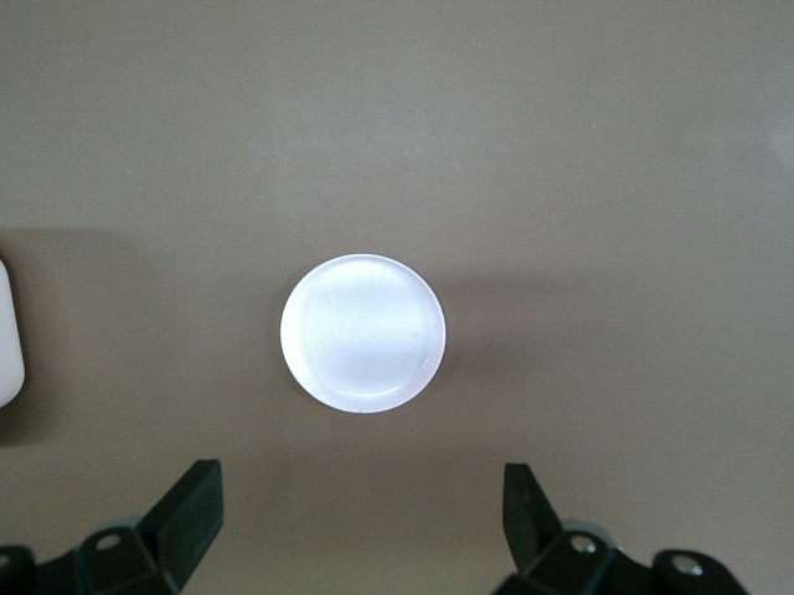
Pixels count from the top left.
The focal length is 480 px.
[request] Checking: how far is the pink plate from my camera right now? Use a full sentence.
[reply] The depth at the pink plate is 21.7 inches.
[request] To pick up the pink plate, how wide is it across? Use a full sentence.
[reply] Side to side, the width of the pink plate is about 7.3 inches.
